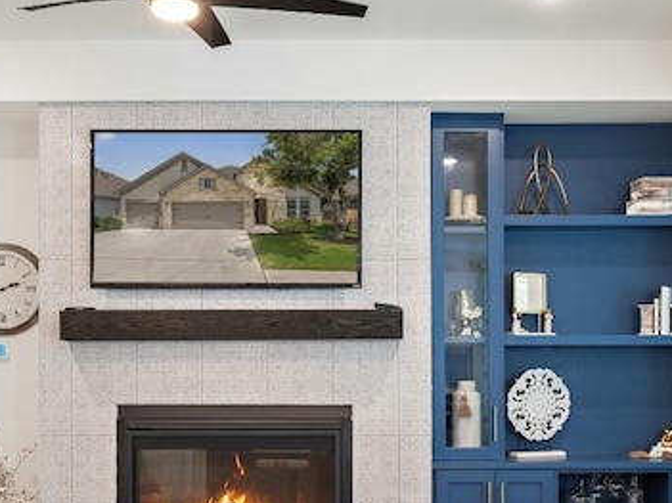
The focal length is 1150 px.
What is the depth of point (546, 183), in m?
5.84
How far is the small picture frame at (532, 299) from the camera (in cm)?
571.9
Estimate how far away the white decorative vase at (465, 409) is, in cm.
553.1
